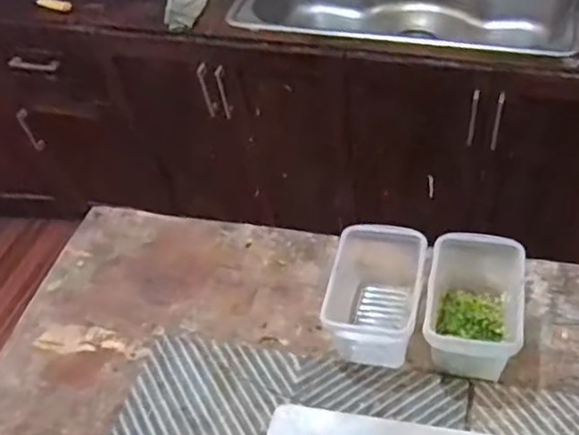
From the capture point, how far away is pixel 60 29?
67.97 inches

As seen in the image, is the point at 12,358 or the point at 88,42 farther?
the point at 88,42

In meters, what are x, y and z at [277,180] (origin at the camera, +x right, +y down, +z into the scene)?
(-0.032, -0.103, 1.740)

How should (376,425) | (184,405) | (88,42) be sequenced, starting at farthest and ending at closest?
(88,42)
(184,405)
(376,425)

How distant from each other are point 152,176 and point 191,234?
3.368ft

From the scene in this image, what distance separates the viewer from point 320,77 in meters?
1.500

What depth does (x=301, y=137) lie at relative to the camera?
1637 mm

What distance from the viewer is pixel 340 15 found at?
1.782 metres

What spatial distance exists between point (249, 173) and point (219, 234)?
88.2cm

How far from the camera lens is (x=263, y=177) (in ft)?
5.724

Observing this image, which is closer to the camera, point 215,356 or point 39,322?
point 215,356

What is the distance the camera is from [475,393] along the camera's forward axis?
0.643m

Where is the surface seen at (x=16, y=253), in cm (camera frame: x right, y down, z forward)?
(-93.6, 13.0, 216.9)

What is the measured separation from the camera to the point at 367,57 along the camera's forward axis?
54.94 inches

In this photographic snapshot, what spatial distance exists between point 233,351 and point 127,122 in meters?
1.289

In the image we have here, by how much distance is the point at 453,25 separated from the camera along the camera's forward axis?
1742 millimetres

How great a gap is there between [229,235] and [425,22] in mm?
1179

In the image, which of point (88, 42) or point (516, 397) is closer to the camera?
point (516, 397)

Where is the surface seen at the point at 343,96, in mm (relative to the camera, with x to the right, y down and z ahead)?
(139, -305, 1520)

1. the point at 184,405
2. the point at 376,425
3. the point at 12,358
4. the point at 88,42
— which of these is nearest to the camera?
the point at 376,425

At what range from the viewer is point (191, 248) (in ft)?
2.896

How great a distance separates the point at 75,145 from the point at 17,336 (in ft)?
4.204

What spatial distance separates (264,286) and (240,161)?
3.145 ft
